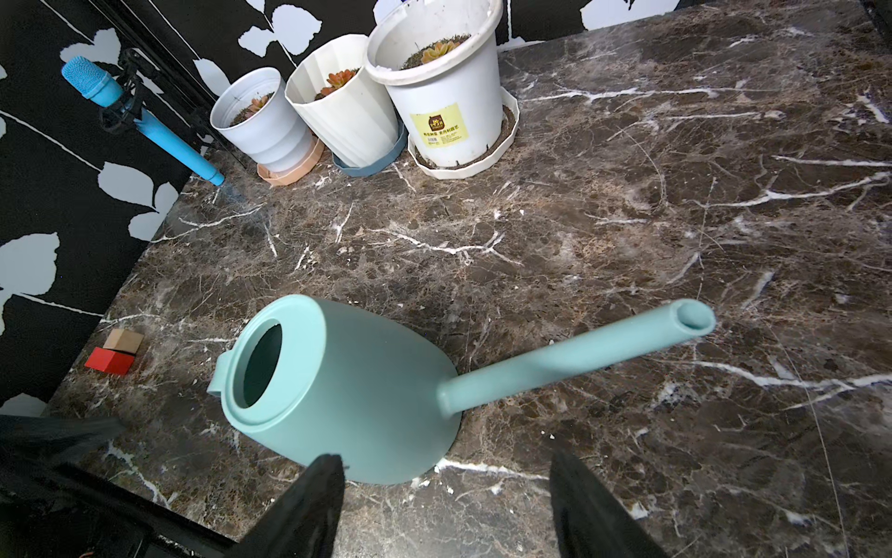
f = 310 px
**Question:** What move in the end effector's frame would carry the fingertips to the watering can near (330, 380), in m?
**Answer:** 0.064 left, 0.035 down, 0.073 forward

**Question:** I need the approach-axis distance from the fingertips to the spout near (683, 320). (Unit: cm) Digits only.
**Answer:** 3.9

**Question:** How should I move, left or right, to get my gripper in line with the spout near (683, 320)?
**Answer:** right

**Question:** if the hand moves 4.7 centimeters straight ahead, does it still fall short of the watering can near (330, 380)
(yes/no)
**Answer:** yes

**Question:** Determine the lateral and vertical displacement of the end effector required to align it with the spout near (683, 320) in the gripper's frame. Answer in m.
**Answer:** 0.091 right, 0.024 up

